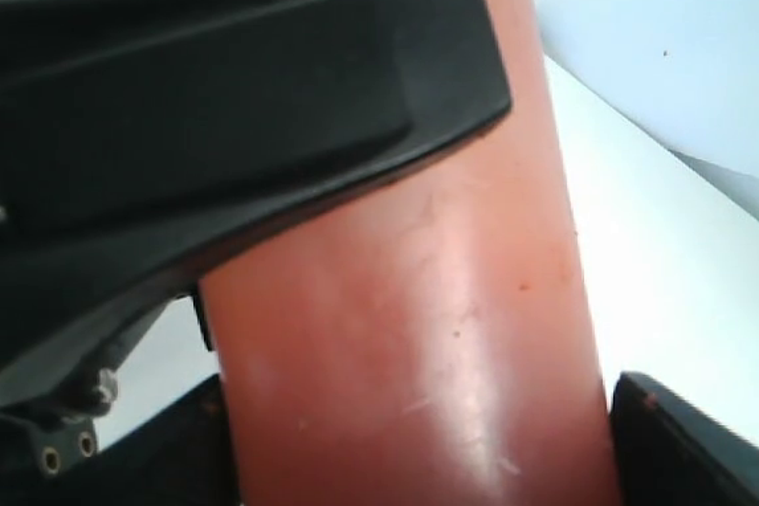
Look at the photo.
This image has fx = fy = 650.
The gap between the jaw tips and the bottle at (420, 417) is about 3.7 cm.
